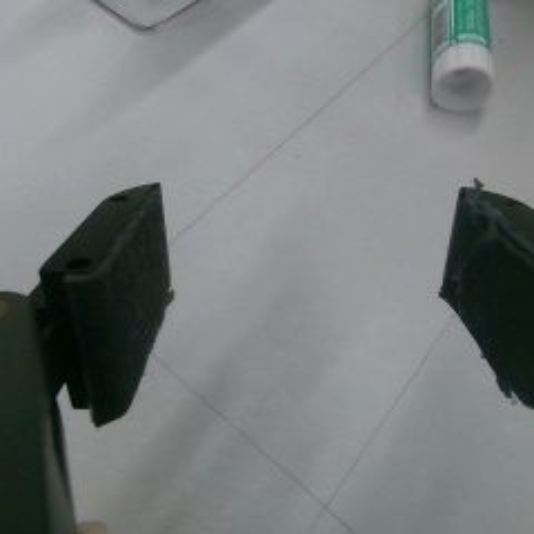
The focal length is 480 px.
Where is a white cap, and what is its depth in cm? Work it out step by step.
Location: (461, 92)
Opposite edges: (462, 43), (462, 110)
Apparent size = 110 − 43 = 67 px
True size ≈ 2.7 cm
Depth = focal length × true size / apparent size = 480 × 2.7 / 67 = 19.3 cm
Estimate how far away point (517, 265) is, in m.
0.09
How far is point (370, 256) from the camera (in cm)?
17.5
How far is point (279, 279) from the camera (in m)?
0.17
